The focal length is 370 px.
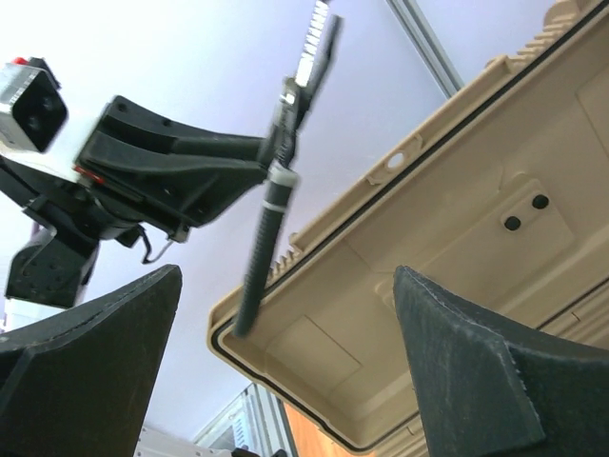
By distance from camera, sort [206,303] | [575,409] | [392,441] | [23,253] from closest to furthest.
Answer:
[575,409], [23,253], [392,441], [206,303]

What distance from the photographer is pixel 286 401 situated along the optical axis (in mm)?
371

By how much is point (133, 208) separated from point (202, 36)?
1.524 feet

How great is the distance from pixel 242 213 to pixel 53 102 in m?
0.502

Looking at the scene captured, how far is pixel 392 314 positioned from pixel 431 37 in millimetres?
569

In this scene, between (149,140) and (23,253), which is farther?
(23,253)

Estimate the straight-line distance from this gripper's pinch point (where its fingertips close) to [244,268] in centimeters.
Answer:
64.7

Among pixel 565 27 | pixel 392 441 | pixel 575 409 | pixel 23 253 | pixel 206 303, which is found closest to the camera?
pixel 575 409

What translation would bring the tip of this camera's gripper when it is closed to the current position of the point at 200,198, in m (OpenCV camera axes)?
(-0.071, -0.040, 0.132)

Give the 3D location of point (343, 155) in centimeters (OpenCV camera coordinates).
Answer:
(8.6, -14.4, 76.1)

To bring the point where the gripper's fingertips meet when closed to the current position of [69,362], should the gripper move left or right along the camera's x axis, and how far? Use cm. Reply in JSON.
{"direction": "left", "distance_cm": 4.4}

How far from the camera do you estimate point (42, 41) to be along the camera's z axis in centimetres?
57.4

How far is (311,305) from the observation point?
1.172 ft

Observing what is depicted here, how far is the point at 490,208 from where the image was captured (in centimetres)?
32.0

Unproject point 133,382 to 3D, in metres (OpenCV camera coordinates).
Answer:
(-0.050, 0.046, 0.108)

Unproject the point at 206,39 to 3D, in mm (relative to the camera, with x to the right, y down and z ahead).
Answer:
(-162, -319, 628)

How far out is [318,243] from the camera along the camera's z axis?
0.298m

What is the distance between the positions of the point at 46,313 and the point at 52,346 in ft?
1.098

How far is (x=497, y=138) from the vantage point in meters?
0.296

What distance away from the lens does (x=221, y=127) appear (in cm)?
68.0

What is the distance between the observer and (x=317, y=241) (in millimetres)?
298

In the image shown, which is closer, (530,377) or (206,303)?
(530,377)

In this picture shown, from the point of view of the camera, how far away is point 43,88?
0.768ft

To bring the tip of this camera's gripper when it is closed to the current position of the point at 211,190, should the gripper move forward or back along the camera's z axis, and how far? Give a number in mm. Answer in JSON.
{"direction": "forward", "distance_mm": 127}

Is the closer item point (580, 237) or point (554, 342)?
point (554, 342)

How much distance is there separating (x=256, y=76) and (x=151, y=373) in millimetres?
633

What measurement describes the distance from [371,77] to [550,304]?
530mm
